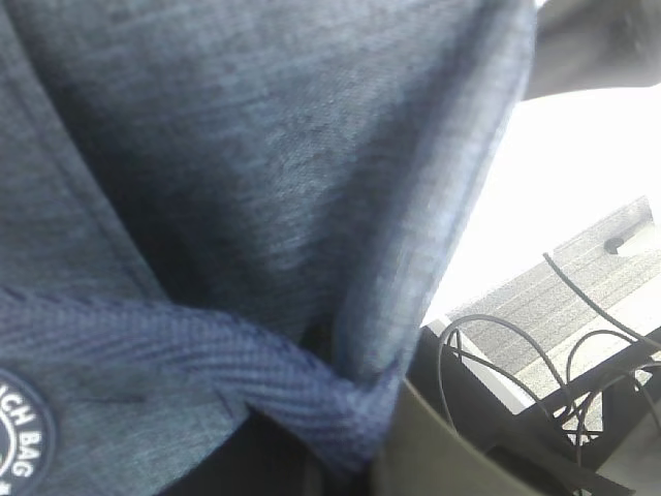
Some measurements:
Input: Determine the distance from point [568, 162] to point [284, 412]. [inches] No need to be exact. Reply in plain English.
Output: Roughly 13 in.
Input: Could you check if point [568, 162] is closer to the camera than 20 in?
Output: Yes
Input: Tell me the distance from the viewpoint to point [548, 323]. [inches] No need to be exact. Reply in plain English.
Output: 60 in.
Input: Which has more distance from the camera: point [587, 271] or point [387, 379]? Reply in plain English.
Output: Point [587, 271] is more distant.
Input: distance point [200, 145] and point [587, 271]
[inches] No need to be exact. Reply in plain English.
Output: Roughly 66 in.
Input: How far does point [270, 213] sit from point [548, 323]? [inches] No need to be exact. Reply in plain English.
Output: Roughly 62 in.
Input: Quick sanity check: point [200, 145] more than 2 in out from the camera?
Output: Yes
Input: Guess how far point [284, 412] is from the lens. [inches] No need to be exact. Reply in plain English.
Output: Estimated at 3 in.
